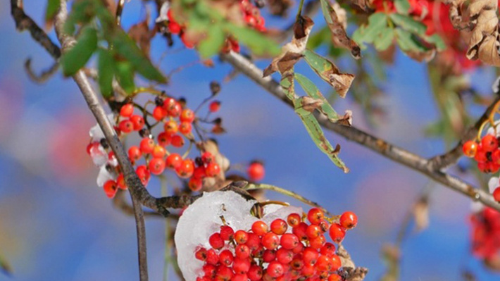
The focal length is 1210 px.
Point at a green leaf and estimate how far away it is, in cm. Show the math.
Pixel: (135, 57)
Edges: (114, 35), (163, 83)
Apparent size = √((163 − 114)² + (83 − 35)²) = 69 px
True size ≈ 2.9 cm
Distance = focal length × true size / apparent size = 1210 × 2.9 / 69 = 50.9 cm
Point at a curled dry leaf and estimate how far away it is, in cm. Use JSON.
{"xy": [486, 31], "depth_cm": 61.1}
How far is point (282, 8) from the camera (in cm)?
86.8
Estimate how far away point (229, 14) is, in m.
0.472
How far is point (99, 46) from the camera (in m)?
0.523
